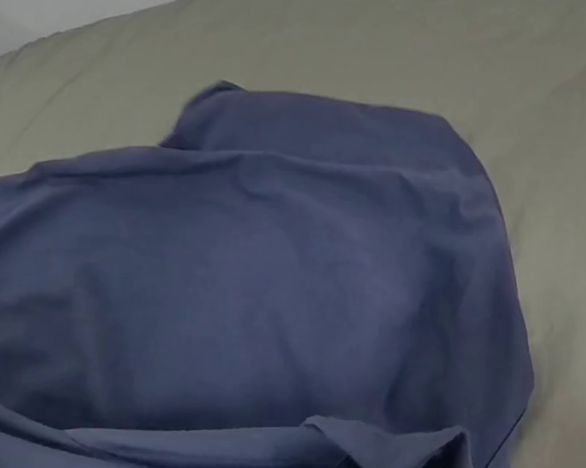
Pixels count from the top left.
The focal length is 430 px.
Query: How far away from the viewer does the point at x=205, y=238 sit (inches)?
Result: 10.1
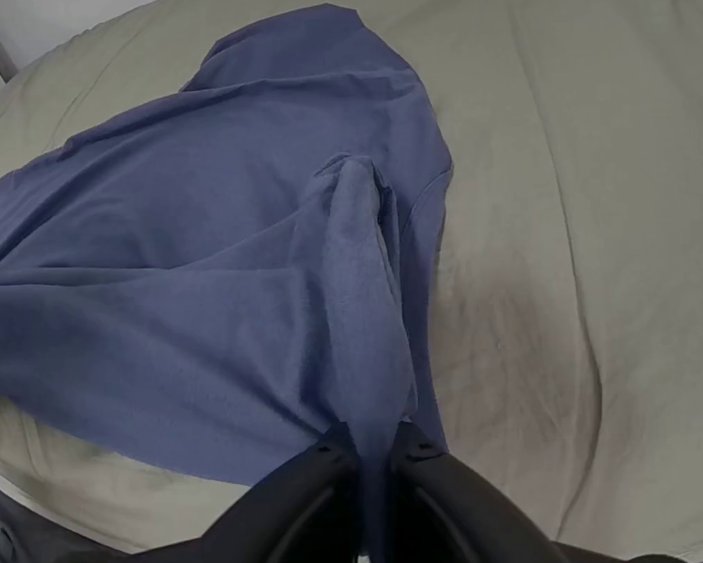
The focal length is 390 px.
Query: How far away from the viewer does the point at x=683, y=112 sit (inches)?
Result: 8.7
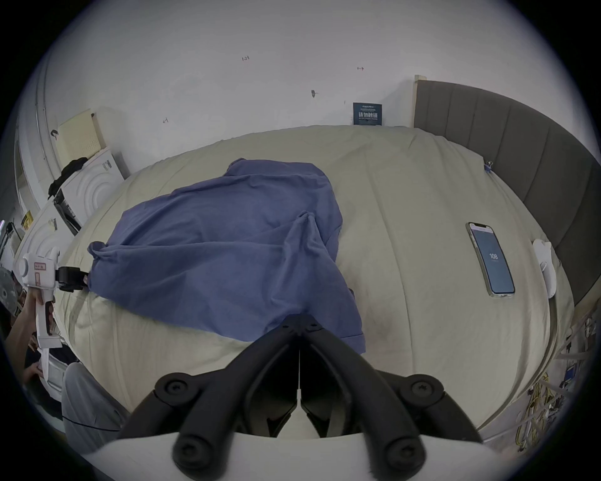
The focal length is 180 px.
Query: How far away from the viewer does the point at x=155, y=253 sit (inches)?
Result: 8.3
